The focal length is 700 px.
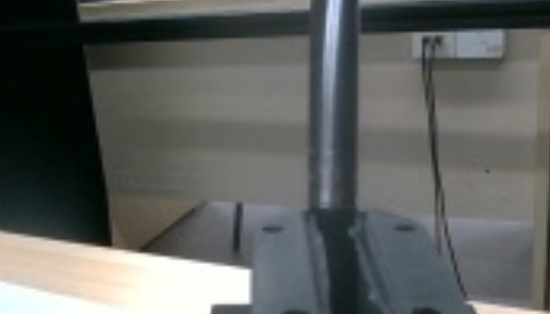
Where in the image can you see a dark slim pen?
(334, 49)

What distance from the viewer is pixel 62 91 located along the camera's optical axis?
138.0 centimetres

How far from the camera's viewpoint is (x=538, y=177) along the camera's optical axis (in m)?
1.40

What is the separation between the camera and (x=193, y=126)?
1.74m

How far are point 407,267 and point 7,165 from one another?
156.2 cm

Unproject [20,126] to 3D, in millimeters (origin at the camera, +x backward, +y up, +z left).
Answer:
(-1471, 62, 534)

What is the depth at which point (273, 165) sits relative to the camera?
5.497ft

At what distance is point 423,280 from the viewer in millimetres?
84

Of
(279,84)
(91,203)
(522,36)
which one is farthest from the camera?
(279,84)

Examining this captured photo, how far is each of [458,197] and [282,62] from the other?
48.4 cm

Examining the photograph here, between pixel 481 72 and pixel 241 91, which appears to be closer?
pixel 481 72

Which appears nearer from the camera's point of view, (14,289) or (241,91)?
(14,289)

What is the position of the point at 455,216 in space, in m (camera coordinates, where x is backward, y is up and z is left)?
(-1.517, -0.131, -0.395)

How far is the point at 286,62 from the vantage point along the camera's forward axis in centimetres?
156.4

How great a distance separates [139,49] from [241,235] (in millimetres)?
653

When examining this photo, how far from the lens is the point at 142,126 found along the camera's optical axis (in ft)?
5.93

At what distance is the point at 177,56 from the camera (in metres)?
1.69

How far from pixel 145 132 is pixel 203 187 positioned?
8.10 inches
